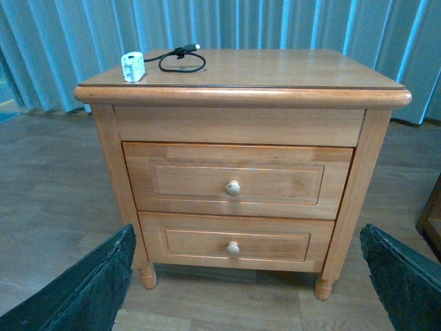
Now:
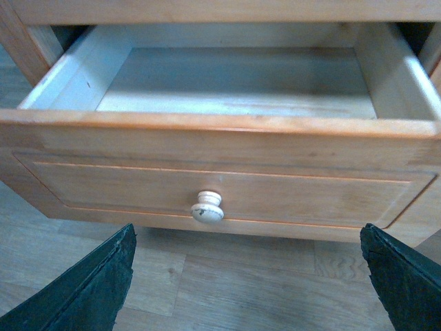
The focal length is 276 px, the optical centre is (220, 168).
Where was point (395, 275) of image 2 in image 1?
on the gripper
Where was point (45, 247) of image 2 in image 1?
hidden
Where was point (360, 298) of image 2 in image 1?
out of view
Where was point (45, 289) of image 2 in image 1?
on the gripper
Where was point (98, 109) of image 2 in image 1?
hidden
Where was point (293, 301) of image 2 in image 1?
out of view
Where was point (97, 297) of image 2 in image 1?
on the gripper
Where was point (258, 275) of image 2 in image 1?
out of view
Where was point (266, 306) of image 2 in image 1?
out of view
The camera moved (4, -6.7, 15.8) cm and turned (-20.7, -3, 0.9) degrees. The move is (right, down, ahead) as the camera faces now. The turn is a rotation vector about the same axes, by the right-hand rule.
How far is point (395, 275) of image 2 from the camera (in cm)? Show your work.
In image 1: it moves with the camera, so can't triangulate
Depth ≈ 8.0 cm
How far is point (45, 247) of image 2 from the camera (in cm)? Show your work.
In image 1: hidden, so can't triangulate
Depth ≈ 56.6 cm
